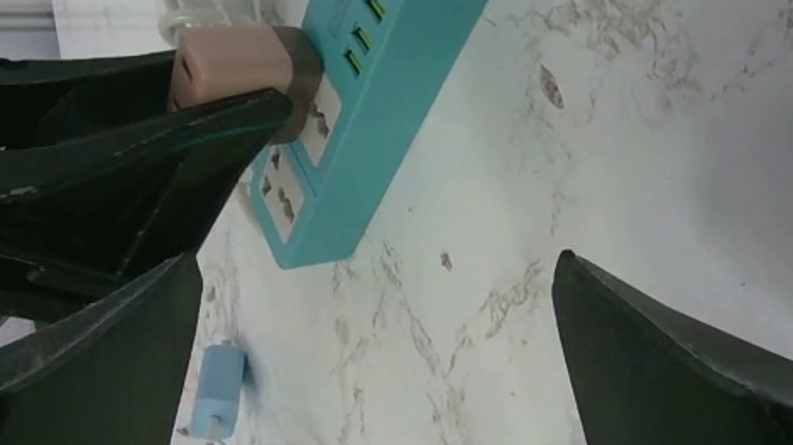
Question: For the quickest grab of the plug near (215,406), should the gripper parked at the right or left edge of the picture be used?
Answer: Left

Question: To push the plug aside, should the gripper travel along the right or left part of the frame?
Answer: Left

